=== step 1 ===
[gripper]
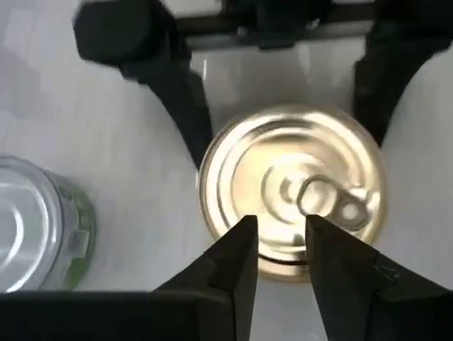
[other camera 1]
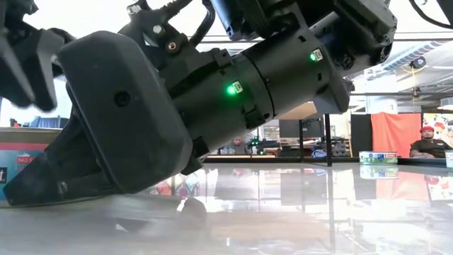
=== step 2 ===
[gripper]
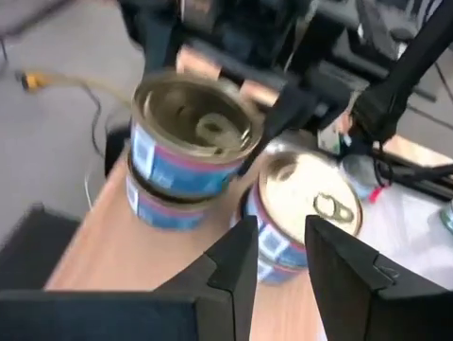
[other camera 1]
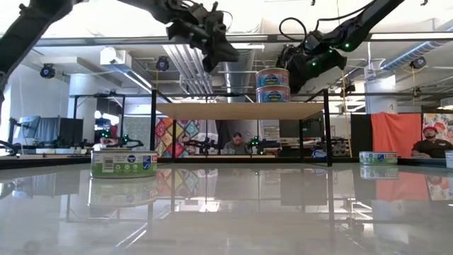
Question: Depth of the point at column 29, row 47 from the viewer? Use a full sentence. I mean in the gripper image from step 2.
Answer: From the lens, the point at column 29, row 47 is about 1.641 metres away.

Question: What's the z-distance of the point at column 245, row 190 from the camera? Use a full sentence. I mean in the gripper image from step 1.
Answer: In camera coordinates, the point at column 245, row 190 has a depth of 0.140 metres.

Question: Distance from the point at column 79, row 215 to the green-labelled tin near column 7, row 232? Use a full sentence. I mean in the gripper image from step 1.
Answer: The estimated distance from the point at column 79, row 215 to the green-labelled tin near column 7, row 232 is 0.033 metres.

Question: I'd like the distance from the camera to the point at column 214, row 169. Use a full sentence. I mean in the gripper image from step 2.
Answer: From the lens, the point at column 214, row 169 is about 0.179 metres away.

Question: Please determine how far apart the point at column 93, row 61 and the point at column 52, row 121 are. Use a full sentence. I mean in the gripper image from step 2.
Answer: The distance of the point at column 93, row 61 from the point at column 52, row 121 is about 0.484 metres.

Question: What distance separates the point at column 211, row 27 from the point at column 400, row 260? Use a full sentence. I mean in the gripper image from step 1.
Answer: The Euclidean distance from the point at column 211, row 27 to the point at column 400, row 260 measures 0.158 metres.

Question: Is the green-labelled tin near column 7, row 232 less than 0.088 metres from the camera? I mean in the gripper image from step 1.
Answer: no

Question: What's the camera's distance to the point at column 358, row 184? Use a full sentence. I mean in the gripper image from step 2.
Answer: The estimated depth of the point at column 358, row 184 from the camera is 0.553 metres.

